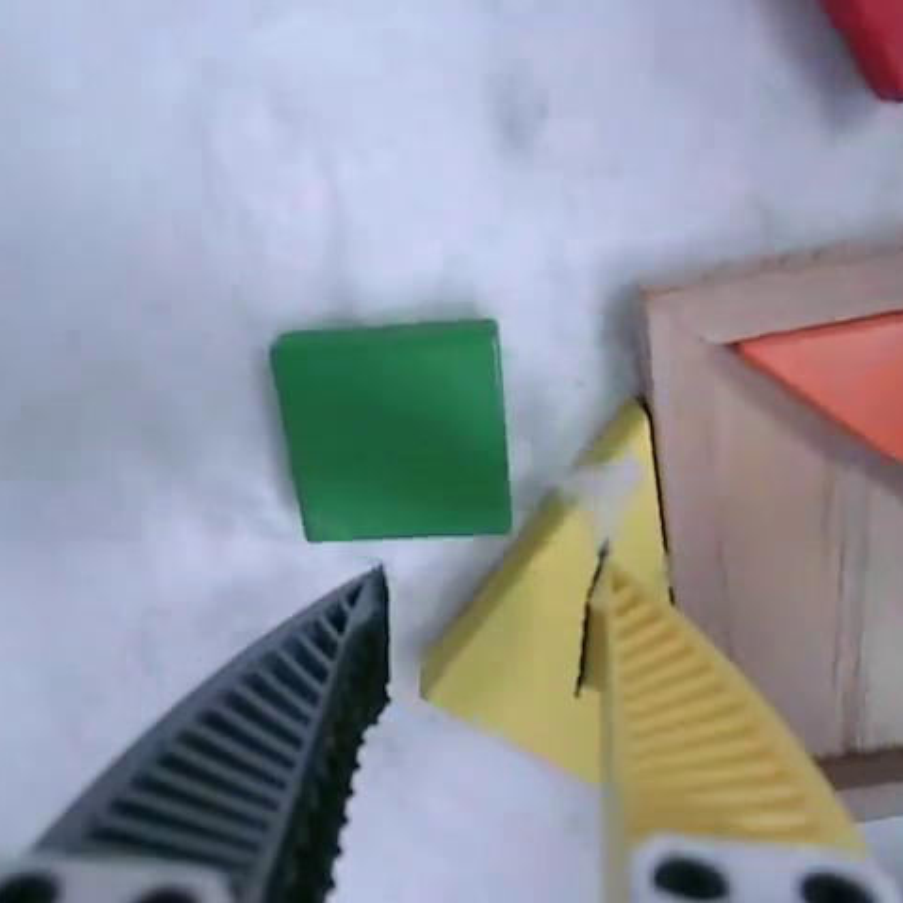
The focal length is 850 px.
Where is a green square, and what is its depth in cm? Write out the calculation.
Position in the image: (394, 413)
Endpoints: (286, 439), (504, 425)
Apparent size = √((504 − 286)² + (439 − 425)²) = 218 px
Actual size ≈ 3.6 cm
Depth = focal length × actual size / apparent size = 850 × 3.6 / 218 = 14.0 cm
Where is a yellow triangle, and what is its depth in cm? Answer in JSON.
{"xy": [504, 668], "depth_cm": 16.0}
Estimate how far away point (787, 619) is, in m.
0.163
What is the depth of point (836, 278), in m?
0.127
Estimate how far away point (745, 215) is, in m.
0.130
